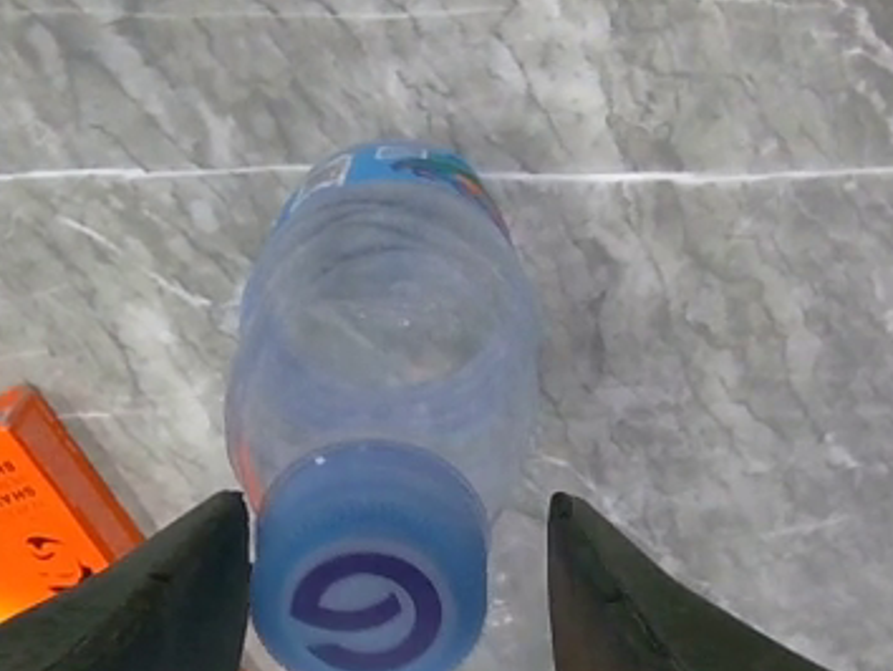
Operator: If this photo were flipped upside down, would the bottle at (387, 369) appear above the blue cap at (369, 589)?
[A] yes
[B] no
Robot: B
Operator: Discarding the one that sits higher in the picture, which of the bottle at (387, 369) or the blue cap at (369, 589) is kept?
[A] the bottle
[B] the blue cap
Robot: B
